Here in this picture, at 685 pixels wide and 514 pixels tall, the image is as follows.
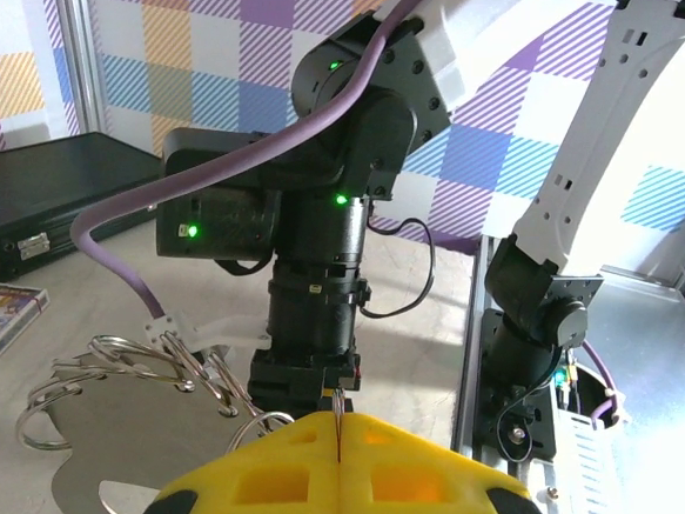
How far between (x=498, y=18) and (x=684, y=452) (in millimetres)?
427

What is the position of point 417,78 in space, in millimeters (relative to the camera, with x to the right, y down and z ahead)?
(37, -89, 231)

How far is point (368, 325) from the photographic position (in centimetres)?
52.3

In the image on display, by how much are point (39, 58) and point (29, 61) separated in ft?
0.06

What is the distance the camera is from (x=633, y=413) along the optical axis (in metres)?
0.46

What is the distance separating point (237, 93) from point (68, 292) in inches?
17.07

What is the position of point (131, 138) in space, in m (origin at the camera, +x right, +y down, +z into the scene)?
(-0.405, -0.227, 0.876)

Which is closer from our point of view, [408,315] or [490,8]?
[490,8]

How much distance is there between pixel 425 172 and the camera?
737 mm

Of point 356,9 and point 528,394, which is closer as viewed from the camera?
point 528,394

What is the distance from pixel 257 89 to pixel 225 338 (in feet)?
1.92

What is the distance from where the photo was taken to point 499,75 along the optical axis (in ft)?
2.11

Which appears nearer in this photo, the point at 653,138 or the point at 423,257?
the point at 653,138

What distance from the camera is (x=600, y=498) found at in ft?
1.23

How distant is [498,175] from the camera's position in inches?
27.85

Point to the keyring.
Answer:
(107, 365)

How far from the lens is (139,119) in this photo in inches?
33.52

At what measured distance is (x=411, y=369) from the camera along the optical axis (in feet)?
1.55
